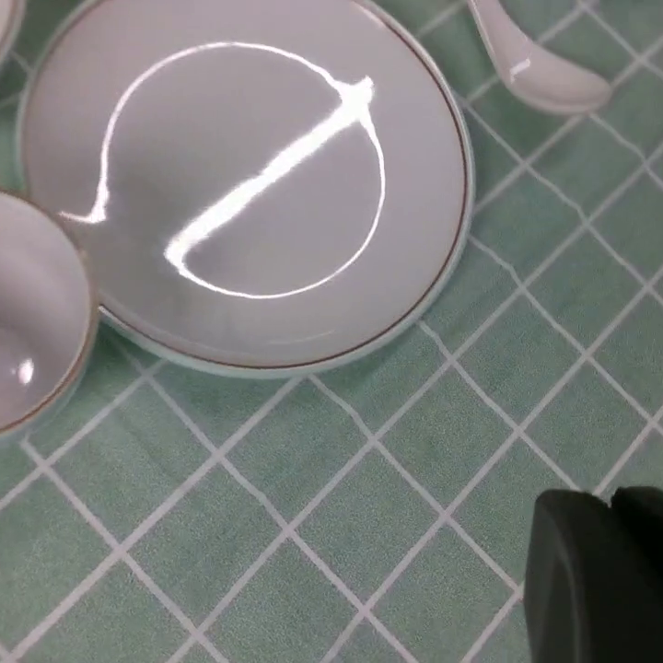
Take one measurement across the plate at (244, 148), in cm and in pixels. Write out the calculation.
Real span ≈ 17.8 cm
Edge pixels: (28, 188), (472, 188)
Span in the image = 472 - 28 = 444 px
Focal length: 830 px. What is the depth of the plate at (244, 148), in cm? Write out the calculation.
Depth = focal length · real span / span in the image = 830 · 17.8 / 444 = 33.3 cm
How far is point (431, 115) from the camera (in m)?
0.357
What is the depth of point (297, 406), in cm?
32.5
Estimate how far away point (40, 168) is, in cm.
31.0
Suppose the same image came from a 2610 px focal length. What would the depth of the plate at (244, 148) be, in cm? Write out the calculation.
Depth = focal length · real span / span in the image = 2610 · 17.8 / 444 = 104.6 cm
